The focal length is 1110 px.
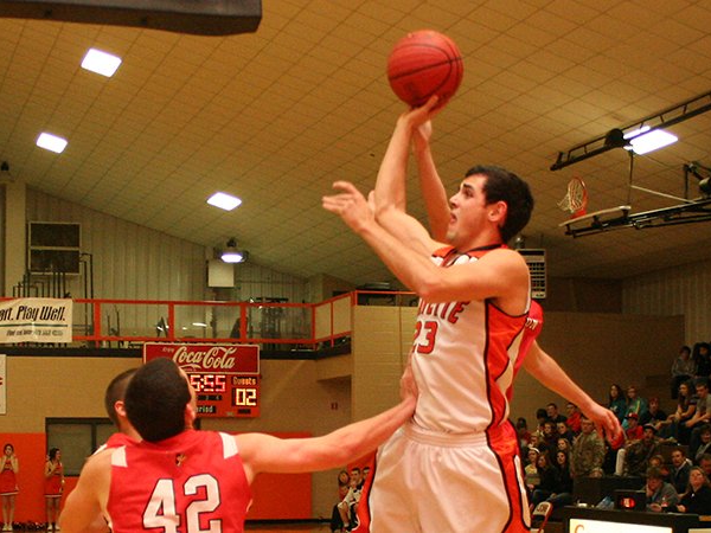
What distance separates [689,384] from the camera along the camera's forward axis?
16.1m

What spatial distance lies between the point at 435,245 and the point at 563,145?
467 inches

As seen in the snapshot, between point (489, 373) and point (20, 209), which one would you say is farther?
point (20, 209)

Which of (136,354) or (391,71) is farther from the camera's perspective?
(136,354)

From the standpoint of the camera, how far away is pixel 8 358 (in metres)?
19.5

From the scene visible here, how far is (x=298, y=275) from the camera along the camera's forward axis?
26.8 meters

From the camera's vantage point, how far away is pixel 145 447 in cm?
312

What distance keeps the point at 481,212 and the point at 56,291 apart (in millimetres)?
21310

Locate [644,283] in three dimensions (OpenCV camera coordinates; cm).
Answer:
(571, 34, 2201)

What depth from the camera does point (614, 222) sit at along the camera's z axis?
1521 centimetres

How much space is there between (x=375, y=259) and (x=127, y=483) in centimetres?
2078

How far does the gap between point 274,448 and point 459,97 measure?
11.9 m

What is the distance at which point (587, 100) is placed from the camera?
13817mm

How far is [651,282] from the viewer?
71.5ft

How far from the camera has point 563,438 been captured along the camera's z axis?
1540cm

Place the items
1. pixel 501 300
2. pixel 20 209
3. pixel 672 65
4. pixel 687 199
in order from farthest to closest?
1. pixel 20 209
2. pixel 687 199
3. pixel 672 65
4. pixel 501 300

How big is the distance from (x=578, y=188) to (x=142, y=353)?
8768 millimetres

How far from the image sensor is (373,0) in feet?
41.7

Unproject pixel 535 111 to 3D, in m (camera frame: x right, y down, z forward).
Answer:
(2.35, -2.02, 14.54)

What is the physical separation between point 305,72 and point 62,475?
338 inches

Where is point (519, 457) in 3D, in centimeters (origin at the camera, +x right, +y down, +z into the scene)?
(55, 64, 371)

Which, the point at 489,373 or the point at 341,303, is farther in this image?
the point at 341,303

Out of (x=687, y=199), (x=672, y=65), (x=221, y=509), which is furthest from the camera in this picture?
(x=687, y=199)
